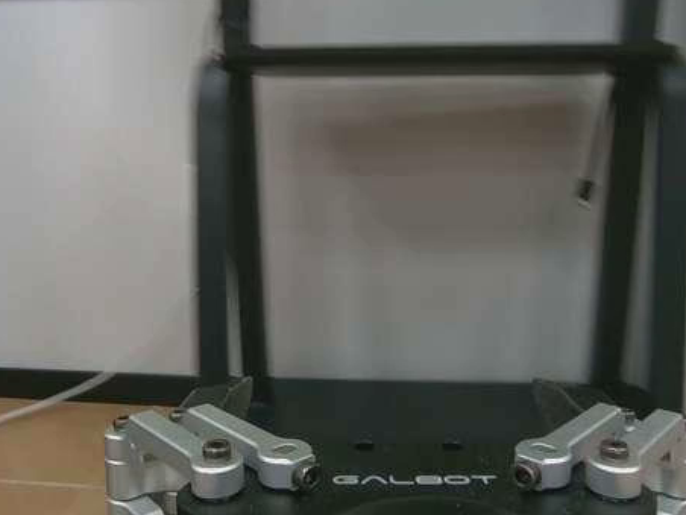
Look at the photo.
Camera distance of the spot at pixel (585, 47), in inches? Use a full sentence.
The range from the camera to the spot at pixel (585, 47) is 23 in.
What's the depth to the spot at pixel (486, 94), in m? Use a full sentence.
From where the picture was taken, the spot at pixel (486, 94) is about 0.87 m away.
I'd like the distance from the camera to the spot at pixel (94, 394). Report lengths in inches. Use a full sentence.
The spot at pixel (94, 394) has a depth from the camera of 43 in.
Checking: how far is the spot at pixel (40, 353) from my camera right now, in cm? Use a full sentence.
Along the camera's viewing axis, the spot at pixel (40, 353) is 109 cm out.
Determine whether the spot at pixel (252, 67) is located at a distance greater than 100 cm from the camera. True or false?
False
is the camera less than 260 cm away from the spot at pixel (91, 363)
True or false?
True
